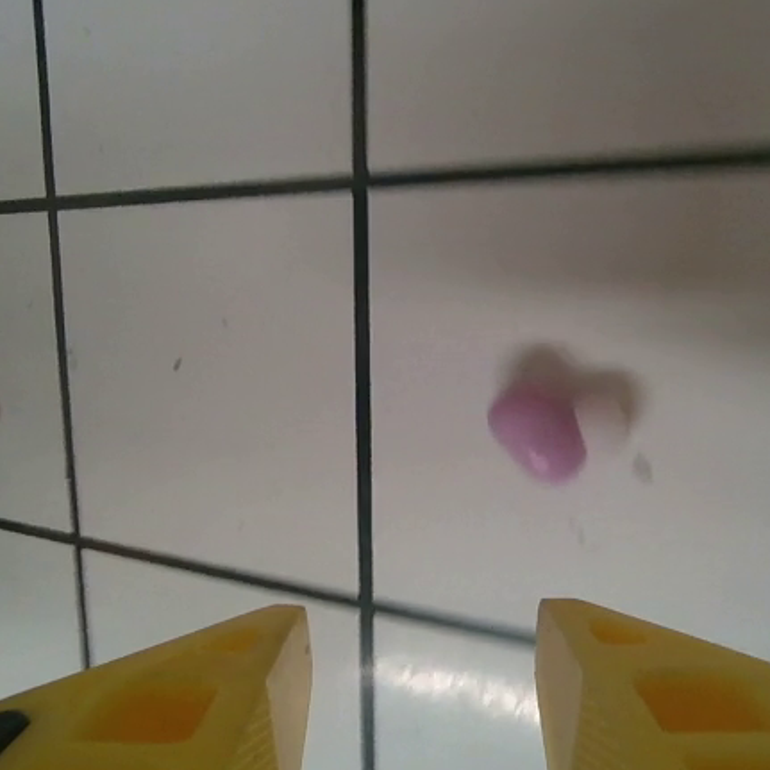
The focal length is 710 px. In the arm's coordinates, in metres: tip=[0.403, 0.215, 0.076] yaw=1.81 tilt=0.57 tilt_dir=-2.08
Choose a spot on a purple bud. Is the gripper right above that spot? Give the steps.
Purple bud: pixel (536, 429)
Where the gripper would land: (546, 517)
Offset right in the image ≈ 0.001 m
Offset up in the image ≈ 0.019 m
Image right, in the arm's axes = (cos(yaw), sin(yaw)) = (cos(1.81), sin(1.81)) = (-0.237, 0.972)
Image up, in the arm's axes = (-sin(yaw), cos(yaw)) = (-0.972, -0.237)
Move = offset right · image right + offset up · image up = 0.001 · (-0.237, 0.972) + 0.019 · (-0.972, -0.237) = (-0.019, -0.004) m
New position = tip + move = (0.403, 0.215) + (-0.019, -0.004) = (0.384, 0.211) m
Length of the move = √((-0.019)² + (-0.004)²) = 0.019 m
Lined up (within 0.02 m)? 0.019 < 0.02, so yes
